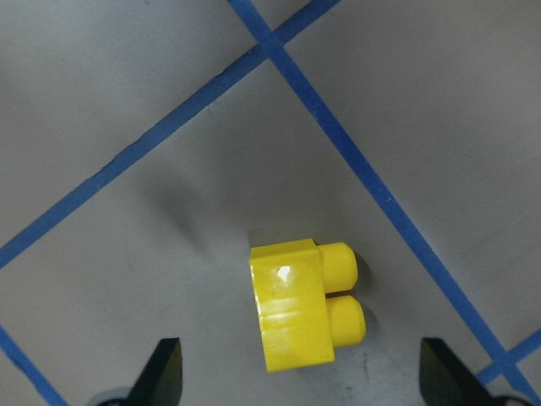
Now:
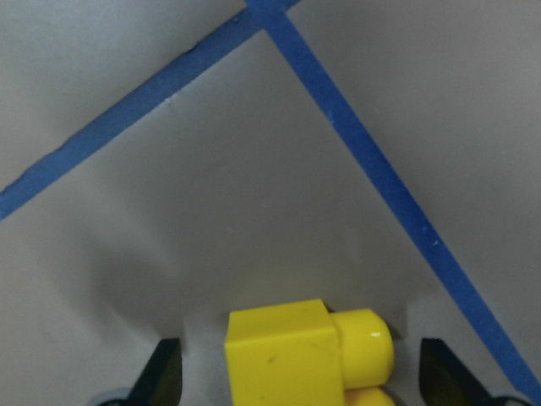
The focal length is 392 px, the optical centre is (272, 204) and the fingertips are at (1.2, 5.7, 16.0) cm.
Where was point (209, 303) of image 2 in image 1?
[238, 241]
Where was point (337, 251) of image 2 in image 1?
[322, 206]
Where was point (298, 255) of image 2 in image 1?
[296, 209]
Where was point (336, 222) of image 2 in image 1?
[320, 186]
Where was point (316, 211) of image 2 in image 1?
[307, 179]
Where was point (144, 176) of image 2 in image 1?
[192, 158]
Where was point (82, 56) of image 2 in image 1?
[150, 80]
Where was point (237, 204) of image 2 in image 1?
[255, 175]
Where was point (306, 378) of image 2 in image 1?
[300, 282]
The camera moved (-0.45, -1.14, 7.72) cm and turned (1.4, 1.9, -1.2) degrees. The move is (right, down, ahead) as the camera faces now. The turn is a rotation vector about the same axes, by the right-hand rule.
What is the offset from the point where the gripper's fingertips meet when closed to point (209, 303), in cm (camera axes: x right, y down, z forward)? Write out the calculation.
Same point in image 1: (238, 241)
Lens distortion: small
With the camera's turn undone = (238, 241) rotated by (-1.4, -1.9, 1.2) degrees = (224, 250)
Shift in y = 250 - 303 = -53 px
Pixels from centre = 250 - 204 = 46 px
Depth = (focal length * move down - pixels from centre * move ahead) / shift = (392 * (-1.14) - 46 * 7.72) / (-53) = (-446.88 - 355.12) / (-53) = -802 / (-53) = 15.1 cm
Right of the camera = (x - centre x) * depth / focal length = (209 - 272) * 15.1 / 392 = -2.4 cm
Down from the camera = (y - centre y) * depth / focal length = (303 - 204) * 15.1 / 392 = 3.8 cm
From the fingertips = (right, down, depth) - fingertips = (-2.4, 3.8, 15.1) - (1.2, 5.7, 16.0) = (-3.6, -1.9, -0.9) cm
Between the fingers? no
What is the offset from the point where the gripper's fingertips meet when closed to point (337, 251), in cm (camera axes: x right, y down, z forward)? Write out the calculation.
Same point in image 1: (322, 206)
Lens distortion: small
With the camera's turn undone = (322, 206) rotated by (-1.4, -1.9, 1.2) degrees = (309, 216)
Shift in y = 216 - 251 = -35 px
Pixels from centre = 216 - 204 = 12 px
Depth = (focal length * move down - pixels from centre * move ahead) / shift = (392 * (-1.14) - 12 * 7.72) / (-35) = (-446.88 - 92.64) / (-35) = -539.52 / (-35) = 15.4 cm
Right of the camera = (x - centre x) * depth / focal length = (337 - 272) * 15.4 / 392 = 2.6 cm
Down from the camera = (y - centre y) * depth / focal length = (251 - 204) * 15.4 / 392 = 1.8 cm
From the fingertips = (right, down, depth) - fingertips = (2.6, 1.8, 15.4) - (1.2, 5.7, 16.0) = (1.4, -3.9, -0.6) cm
Between the fingers? no
